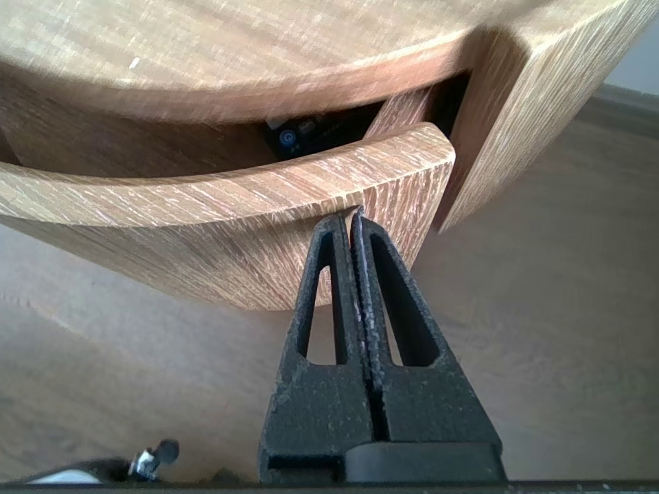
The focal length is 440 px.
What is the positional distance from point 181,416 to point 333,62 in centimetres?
69.4

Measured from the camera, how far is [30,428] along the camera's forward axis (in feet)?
2.373

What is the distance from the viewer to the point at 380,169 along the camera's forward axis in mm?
130

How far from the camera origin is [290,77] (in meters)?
0.135

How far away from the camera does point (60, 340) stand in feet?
2.494

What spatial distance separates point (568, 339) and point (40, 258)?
90.9 cm

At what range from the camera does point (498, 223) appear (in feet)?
2.404

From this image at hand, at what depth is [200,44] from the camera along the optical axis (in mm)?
143

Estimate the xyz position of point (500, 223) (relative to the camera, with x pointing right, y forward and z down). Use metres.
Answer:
(0.277, 0.732, -0.039)

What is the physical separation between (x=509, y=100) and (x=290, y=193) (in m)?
0.071

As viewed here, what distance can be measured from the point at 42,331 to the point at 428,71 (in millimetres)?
853

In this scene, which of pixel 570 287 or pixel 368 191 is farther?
pixel 570 287

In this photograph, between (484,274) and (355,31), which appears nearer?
(355,31)

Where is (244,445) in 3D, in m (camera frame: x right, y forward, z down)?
(-0.130, 0.676, 0.304)

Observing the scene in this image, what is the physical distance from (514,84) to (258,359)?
642 mm

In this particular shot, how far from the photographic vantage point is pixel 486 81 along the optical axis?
139mm

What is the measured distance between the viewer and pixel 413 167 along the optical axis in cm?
13.0

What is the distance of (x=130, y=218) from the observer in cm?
12.7

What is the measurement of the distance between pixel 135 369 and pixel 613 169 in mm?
849

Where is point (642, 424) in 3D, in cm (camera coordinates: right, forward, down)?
(43.3, 62.6, 24.5)

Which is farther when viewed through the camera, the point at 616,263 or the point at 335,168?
the point at 616,263
